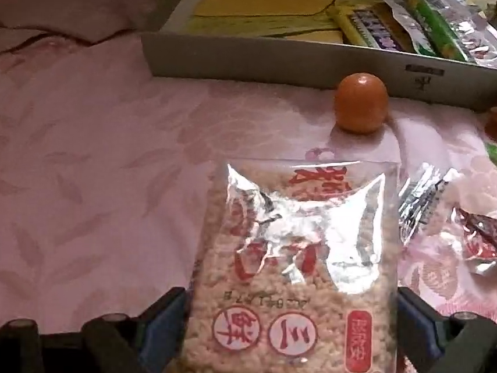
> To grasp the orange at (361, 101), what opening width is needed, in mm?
30 millimeters
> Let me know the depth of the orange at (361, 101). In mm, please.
221 millimeters
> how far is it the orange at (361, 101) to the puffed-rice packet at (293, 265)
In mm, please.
109 millimeters
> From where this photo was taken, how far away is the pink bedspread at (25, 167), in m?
0.198 meters
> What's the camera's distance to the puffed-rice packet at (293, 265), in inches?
5.8 inches
